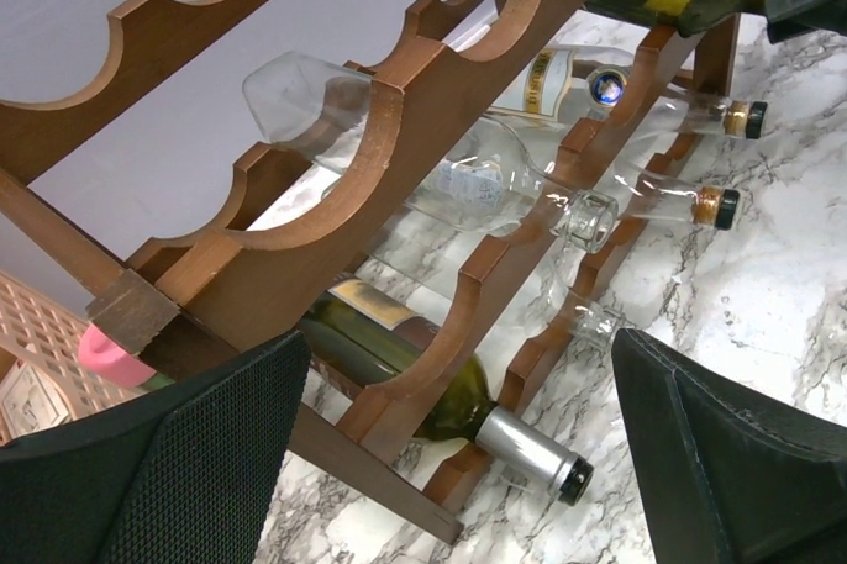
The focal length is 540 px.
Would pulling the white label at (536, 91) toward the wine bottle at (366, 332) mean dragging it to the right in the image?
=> no
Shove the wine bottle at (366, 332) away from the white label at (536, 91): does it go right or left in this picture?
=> left
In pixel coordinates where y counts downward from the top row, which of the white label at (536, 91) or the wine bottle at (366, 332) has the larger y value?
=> the wine bottle
